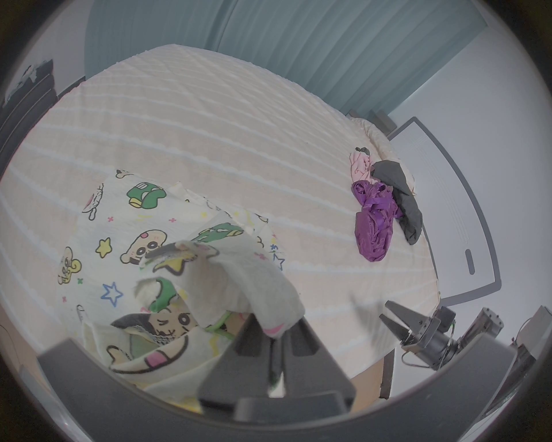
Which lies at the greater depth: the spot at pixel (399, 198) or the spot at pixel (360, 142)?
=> The spot at pixel (360, 142)
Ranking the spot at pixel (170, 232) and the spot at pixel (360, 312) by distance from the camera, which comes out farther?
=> The spot at pixel (360, 312)
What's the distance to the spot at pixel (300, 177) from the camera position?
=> 34.2 centimeters
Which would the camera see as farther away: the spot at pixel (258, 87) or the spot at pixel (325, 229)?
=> The spot at pixel (258, 87)
